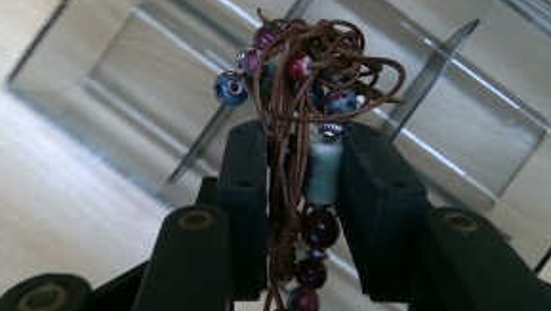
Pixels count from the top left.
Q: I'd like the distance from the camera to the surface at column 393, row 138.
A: 18.2 centimeters.
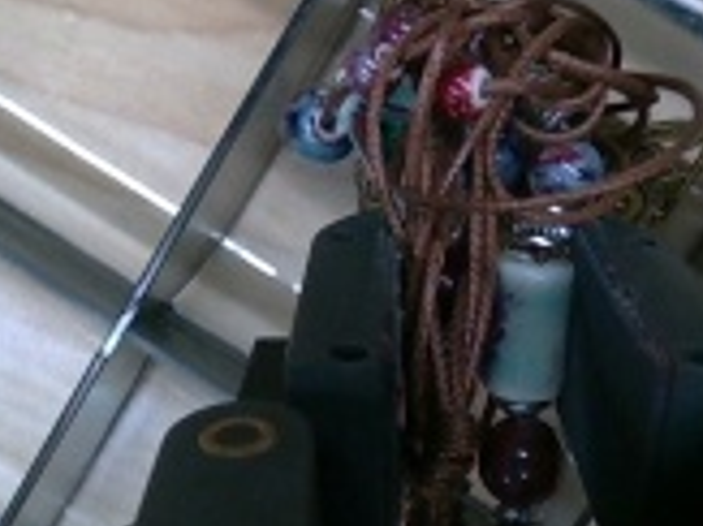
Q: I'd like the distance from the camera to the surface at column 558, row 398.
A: 9.8 centimeters.
